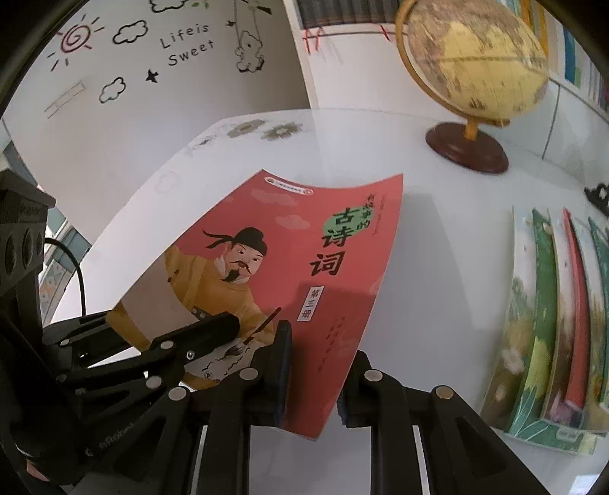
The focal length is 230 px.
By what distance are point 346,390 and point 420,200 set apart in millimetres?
209

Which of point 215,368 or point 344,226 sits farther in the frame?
point 344,226

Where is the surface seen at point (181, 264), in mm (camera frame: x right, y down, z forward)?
(-88, -4, 147)

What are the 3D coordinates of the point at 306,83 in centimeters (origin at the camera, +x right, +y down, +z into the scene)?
(-0.2, -38.1, 36.9)

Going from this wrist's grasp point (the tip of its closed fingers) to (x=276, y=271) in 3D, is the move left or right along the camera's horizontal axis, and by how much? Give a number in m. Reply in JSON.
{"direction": "left", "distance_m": 0.023}

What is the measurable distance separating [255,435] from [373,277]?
12.8cm

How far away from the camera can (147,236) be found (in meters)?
0.28

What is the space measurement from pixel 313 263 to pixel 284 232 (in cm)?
4.2

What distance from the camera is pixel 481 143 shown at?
0.23m

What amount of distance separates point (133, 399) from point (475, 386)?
188mm

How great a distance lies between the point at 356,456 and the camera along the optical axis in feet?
0.36

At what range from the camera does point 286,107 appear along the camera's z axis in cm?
186.5

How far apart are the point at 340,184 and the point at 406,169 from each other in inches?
3.41

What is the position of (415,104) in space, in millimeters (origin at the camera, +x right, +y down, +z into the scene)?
(198, -304, 317)

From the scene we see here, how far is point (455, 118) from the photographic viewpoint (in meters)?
0.30

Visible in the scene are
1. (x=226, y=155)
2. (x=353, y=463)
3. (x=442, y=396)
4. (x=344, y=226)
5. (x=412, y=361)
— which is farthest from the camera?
(x=226, y=155)

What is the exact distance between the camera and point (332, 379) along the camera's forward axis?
91mm

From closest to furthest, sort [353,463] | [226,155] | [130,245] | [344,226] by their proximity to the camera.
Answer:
[353,463]
[344,226]
[130,245]
[226,155]

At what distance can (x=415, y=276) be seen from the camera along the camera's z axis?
17.0 cm

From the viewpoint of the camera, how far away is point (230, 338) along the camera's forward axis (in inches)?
5.10

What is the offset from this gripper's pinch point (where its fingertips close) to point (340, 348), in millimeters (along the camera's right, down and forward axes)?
(14, -1, -27)

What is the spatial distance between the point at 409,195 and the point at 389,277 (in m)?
0.11

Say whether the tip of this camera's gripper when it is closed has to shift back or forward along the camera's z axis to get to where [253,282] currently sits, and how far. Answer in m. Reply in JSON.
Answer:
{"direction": "forward", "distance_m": 0.031}

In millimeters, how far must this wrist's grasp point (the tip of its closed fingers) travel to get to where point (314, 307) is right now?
16

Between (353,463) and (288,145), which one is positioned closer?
(353,463)

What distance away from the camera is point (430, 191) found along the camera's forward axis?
220mm

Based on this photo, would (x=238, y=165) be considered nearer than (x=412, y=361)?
No
